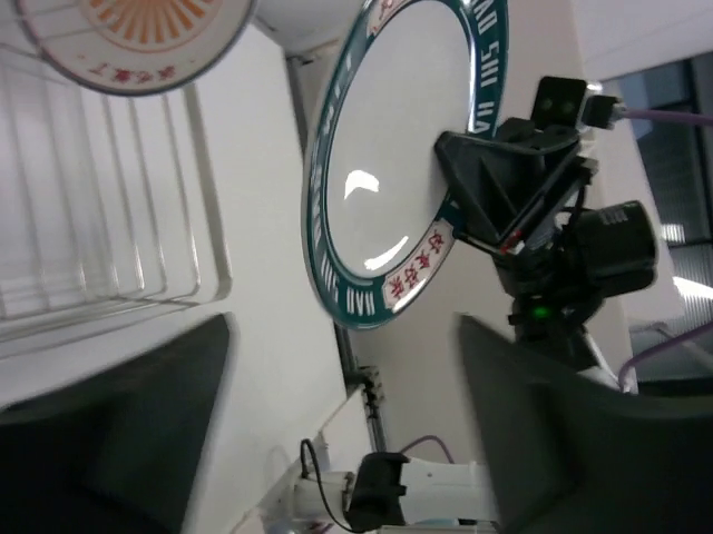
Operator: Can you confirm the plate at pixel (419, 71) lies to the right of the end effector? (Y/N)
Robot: Y
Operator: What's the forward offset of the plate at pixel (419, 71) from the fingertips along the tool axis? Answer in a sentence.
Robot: Along the gripper's pointing direction, the plate at pixel (419, 71) lies ahead of the fingertips by 11.9 cm.
